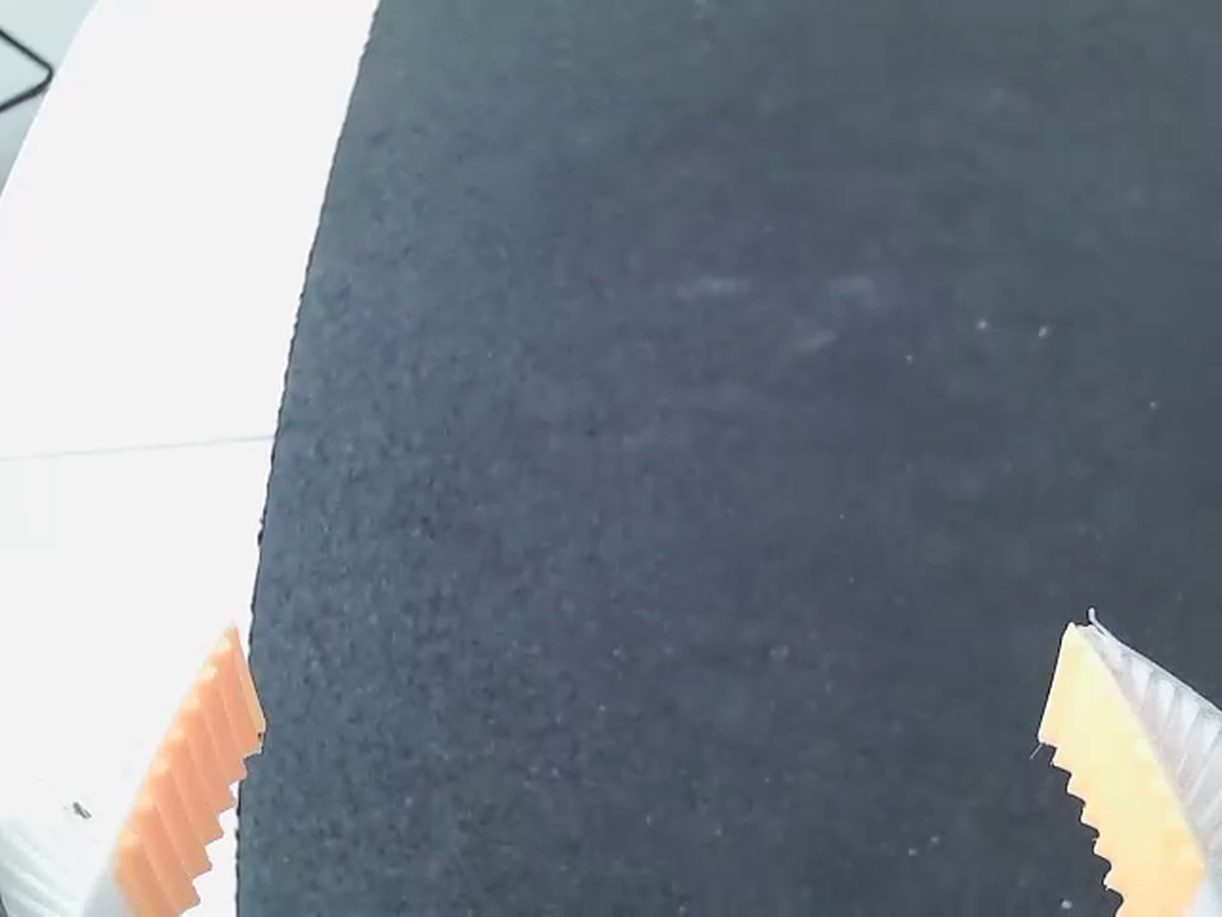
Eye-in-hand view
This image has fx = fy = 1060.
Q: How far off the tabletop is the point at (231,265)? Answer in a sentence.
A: Measured up from the tabletop, the point at (231,265) is at 0.0 centimetres.
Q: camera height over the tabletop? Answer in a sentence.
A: The lens's height over the tabletop is 36.6 centimetres.
